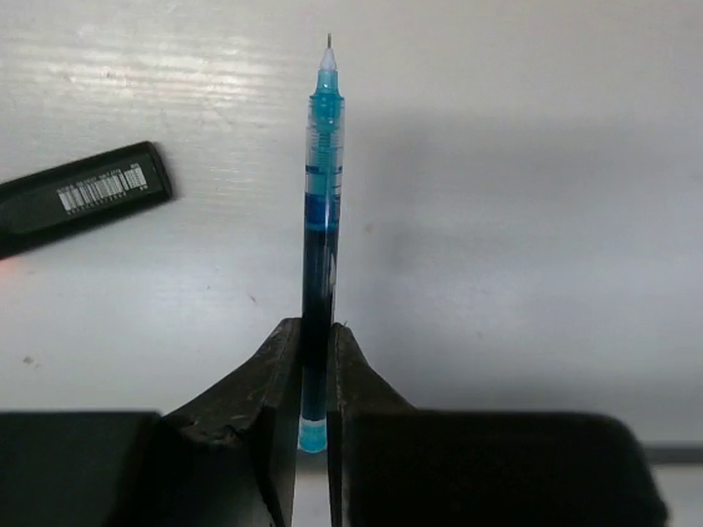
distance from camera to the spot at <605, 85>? It's about 20.5 centimeters away.
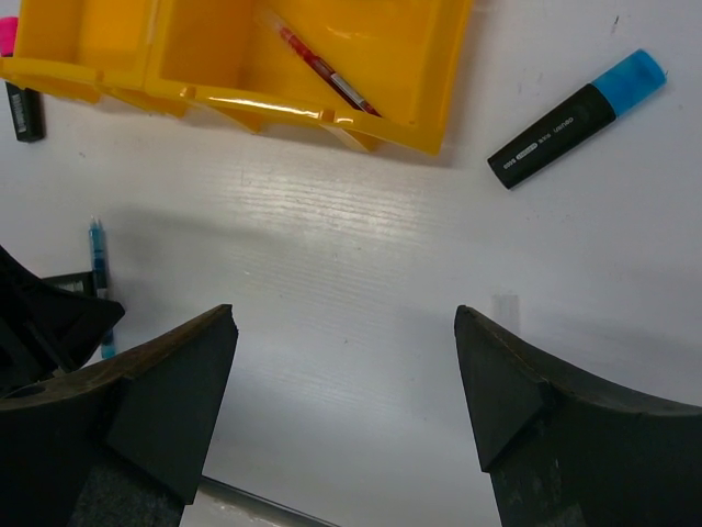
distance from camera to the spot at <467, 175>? It's about 28.6 centimeters away.
